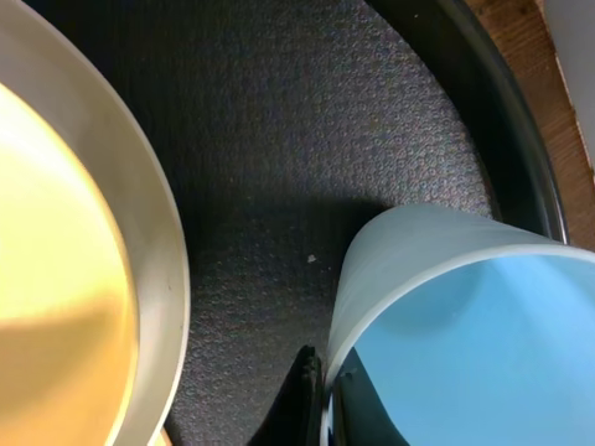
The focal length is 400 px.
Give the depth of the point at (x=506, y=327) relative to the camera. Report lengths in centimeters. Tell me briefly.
The point at (x=506, y=327) has a depth from the camera of 13.4 centimeters.
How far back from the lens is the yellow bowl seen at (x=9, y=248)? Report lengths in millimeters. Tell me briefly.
The yellow bowl seen at (x=9, y=248) is at a depth of 125 millimeters.
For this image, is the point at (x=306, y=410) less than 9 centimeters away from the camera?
Yes
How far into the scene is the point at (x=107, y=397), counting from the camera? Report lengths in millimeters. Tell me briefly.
The camera is separated from the point at (x=107, y=397) by 103 millimeters.
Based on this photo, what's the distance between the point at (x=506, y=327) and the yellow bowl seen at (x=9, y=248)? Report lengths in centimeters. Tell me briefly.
Between the point at (x=506, y=327) and the yellow bowl seen at (x=9, y=248), the distance is 16.0 centimeters.
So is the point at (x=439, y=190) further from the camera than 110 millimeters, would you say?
Yes
